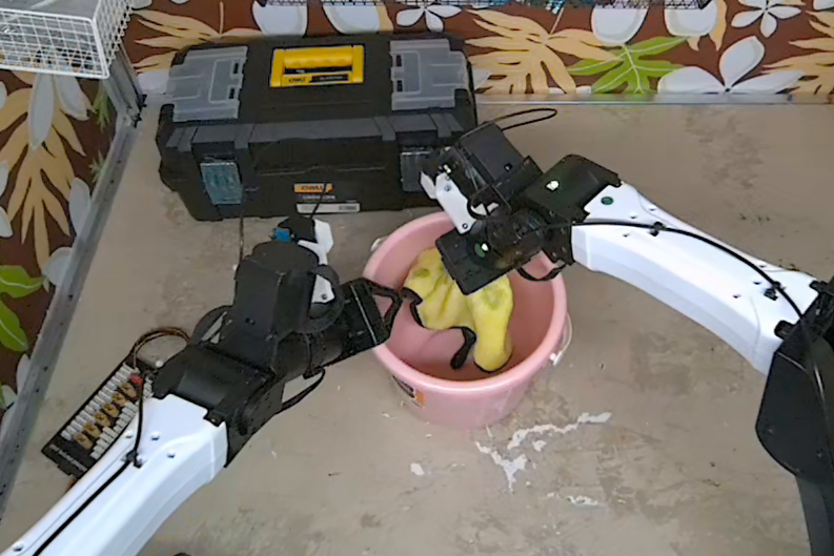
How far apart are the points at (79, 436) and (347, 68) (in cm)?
54.3
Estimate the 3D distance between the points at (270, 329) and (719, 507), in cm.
54.6
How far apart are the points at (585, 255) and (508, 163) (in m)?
0.119
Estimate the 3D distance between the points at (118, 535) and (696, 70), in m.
1.039
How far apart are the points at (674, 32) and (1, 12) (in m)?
0.890
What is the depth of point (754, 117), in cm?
123.1
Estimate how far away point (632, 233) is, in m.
0.589
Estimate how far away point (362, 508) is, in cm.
84.5
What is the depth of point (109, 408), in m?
0.894
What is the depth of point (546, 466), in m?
0.871
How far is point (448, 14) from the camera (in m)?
1.155
